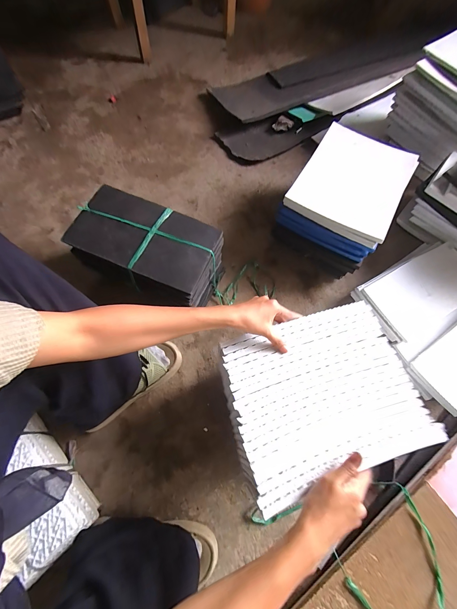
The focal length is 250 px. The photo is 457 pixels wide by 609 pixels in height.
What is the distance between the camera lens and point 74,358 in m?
0.31

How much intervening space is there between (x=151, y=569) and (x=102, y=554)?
0.08m

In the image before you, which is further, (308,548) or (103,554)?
(103,554)

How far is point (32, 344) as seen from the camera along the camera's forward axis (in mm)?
236

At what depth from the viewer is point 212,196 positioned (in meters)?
0.80

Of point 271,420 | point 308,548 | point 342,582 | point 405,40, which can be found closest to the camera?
point 308,548

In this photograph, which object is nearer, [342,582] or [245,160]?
[342,582]

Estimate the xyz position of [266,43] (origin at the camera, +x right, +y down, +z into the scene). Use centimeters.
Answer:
(16.1, -111.3, 108.5)

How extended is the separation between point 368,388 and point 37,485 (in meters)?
0.49

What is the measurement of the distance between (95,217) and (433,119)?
986mm

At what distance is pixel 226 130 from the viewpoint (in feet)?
2.90

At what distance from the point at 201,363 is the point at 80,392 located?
267 mm

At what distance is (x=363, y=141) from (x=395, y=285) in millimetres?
374

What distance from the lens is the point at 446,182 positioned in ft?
2.13

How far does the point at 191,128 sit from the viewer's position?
89.3cm

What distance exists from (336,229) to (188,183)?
488 mm

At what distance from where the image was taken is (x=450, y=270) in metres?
0.66

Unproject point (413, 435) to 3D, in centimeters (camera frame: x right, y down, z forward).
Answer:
(27.0, 19.0, 37.1)

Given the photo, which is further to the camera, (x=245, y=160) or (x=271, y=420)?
(x=245, y=160)

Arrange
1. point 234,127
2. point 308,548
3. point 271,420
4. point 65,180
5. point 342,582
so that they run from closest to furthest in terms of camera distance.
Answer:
point 308,548 < point 271,420 < point 342,582 < point 65,180 < point 234,127

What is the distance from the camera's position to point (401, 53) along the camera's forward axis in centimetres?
97.9

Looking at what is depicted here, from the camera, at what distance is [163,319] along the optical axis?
353 millimetres

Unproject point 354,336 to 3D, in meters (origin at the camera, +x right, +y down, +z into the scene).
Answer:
(0.222, 0.057, 0.450)
